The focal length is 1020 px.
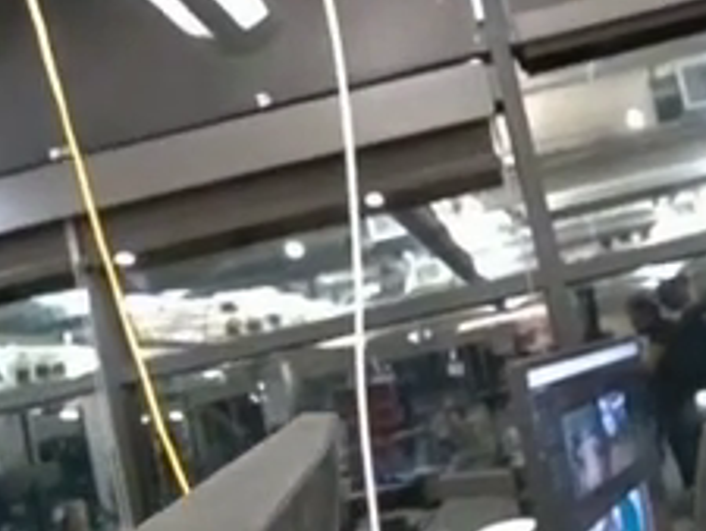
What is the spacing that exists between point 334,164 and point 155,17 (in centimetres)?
81.4

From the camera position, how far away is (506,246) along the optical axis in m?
3.603

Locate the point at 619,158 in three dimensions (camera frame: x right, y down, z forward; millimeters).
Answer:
(969, -386, 3629)

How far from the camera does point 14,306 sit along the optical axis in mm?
3660

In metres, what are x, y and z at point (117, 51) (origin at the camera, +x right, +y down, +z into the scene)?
(-0.812, -0.742, 3.612)

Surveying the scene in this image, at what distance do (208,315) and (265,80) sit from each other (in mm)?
841

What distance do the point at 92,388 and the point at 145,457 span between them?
0.306 meters

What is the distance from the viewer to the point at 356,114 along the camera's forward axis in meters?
3.513

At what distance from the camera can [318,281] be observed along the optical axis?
141.10 inches

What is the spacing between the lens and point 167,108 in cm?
357.5

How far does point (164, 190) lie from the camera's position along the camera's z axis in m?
3.524

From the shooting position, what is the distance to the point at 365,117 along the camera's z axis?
3.502 m

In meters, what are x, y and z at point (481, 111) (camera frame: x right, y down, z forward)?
(0.446, -0.526, 3.474)

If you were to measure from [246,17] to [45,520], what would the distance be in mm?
2052

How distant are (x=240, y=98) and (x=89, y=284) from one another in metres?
0.835

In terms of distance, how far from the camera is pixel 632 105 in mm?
3636

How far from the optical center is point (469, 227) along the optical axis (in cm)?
362.2

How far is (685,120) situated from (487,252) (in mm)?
867
